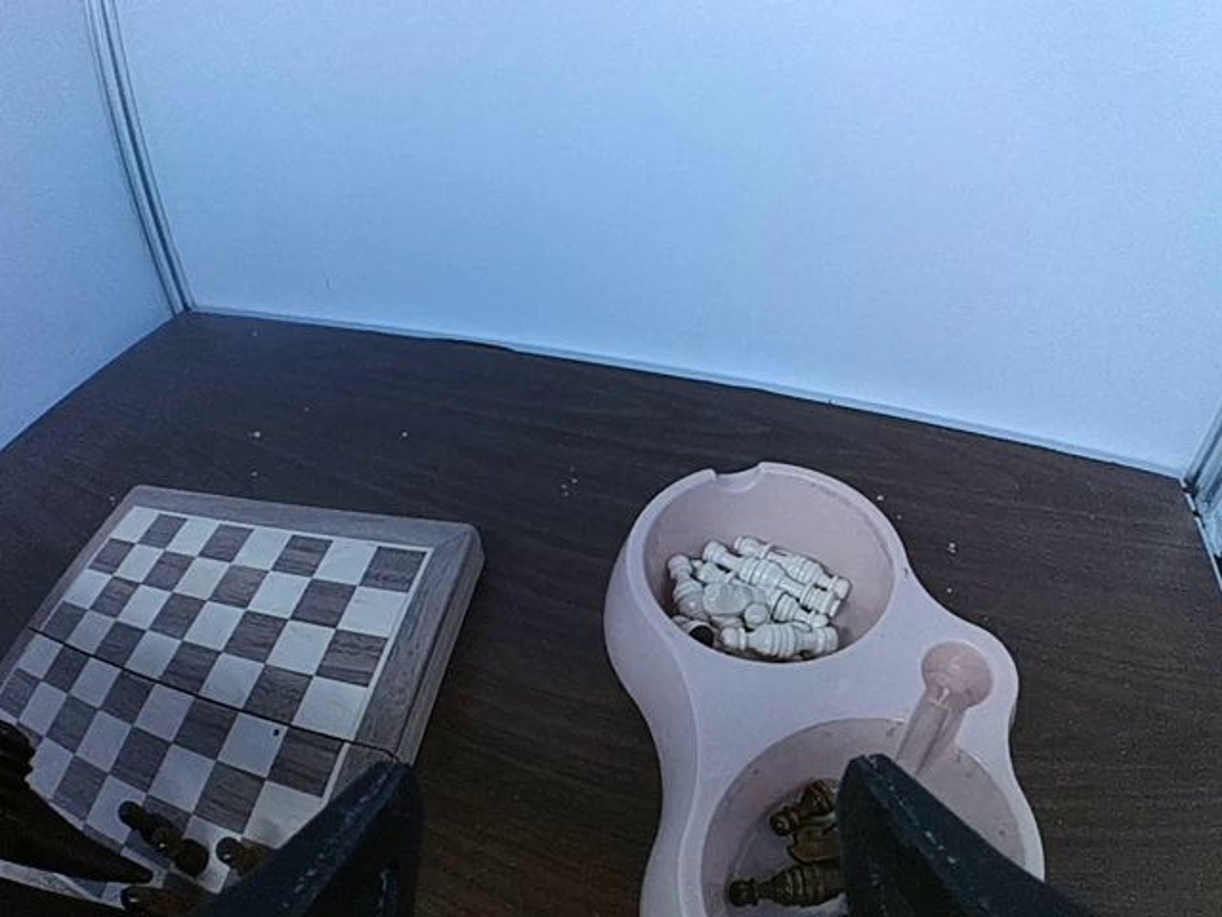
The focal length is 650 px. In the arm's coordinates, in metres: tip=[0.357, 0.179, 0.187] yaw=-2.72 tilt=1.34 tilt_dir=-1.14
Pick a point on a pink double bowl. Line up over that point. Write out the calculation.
Pink double bowl: pixel (919, 688)
Where the gripper would land: below the picture
Gap right in the picture ≈ 0.114 m
Gap up in the picture ≈ 0.089 m
Picture right, in the arm's axes = (cos(yaw), sin(yaw)) = (cos(-2.72), sin(-2.72)) = (-0.912, -0.409)
Picture up, in the arm's axes = (-sin(yaw), cos(yaw)) = (0.409, -0.912)
Move = gap right × picture right + gap up × picture up = 0.114 × (-0.912, -0.409) + 0.089 × (0.409, -0.912) = (-0.068, -0.128) m
Goal = tip + move = (0.357, 0.179) + (-0.068, -0.128) = (0.289, 0.051) m
Length of the move = √((-0.068)² + (-0.128)²) = 0.145 m
Lined up before the move (within 0.02 m)? 0.145 ≥ 0.02, so no
